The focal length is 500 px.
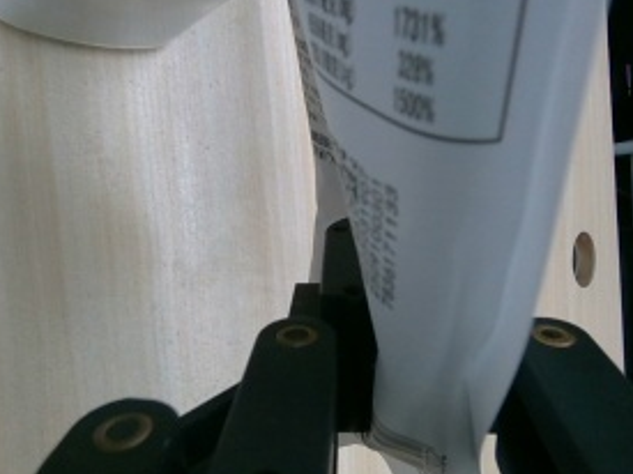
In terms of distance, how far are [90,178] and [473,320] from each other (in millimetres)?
153

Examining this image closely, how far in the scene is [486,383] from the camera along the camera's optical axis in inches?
2.64

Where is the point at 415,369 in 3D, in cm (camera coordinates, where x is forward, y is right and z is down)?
(7.1, 1.4, 1.9)

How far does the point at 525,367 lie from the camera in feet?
0.22

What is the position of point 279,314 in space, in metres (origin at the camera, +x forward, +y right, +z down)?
(0.223, -0.016, 0.034)

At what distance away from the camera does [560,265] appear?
394 mm

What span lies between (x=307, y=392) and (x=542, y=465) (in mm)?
31

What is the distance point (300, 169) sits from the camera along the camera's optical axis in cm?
23.1

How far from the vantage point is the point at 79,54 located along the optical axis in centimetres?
17.5

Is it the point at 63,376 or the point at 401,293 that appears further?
the point at 63,376

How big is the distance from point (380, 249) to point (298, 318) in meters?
0.02

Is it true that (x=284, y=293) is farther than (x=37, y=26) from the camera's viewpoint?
Yes

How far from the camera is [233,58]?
0.21 m

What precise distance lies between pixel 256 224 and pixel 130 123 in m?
0.06

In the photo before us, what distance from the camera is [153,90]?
19.0cm

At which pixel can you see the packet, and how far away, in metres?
[443, 182], 0.052 metres

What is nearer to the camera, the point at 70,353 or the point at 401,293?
the point at 401,293

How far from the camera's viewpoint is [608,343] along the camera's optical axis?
1.488ft
